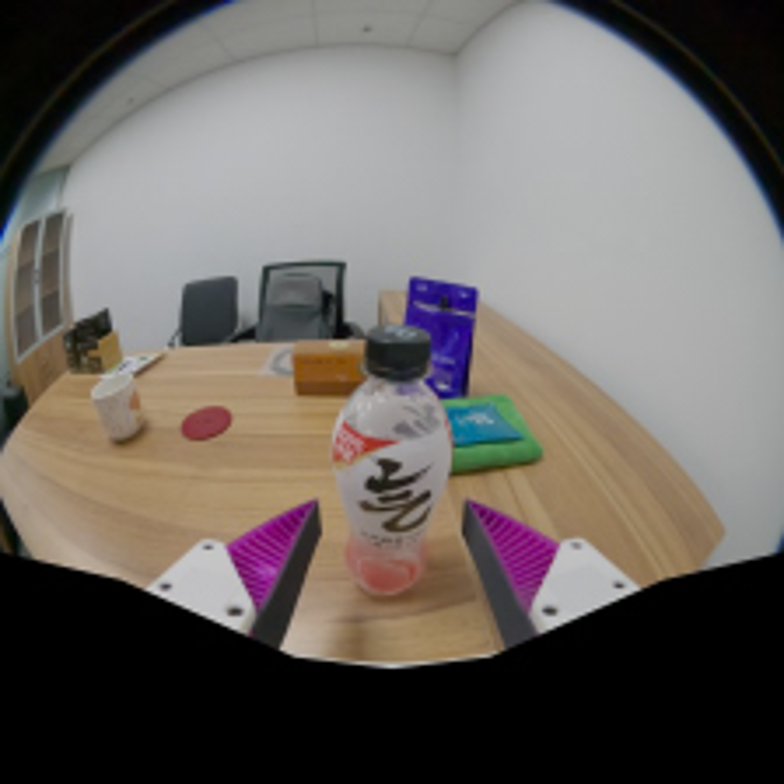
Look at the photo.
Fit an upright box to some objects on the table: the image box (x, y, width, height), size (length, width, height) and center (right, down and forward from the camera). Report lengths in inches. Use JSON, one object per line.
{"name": "plastic drink bottle", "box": [332, 326, 120, 269], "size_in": [2.0, 1.6, 8.2], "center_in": [-0.1, 2.9, 6.8]}

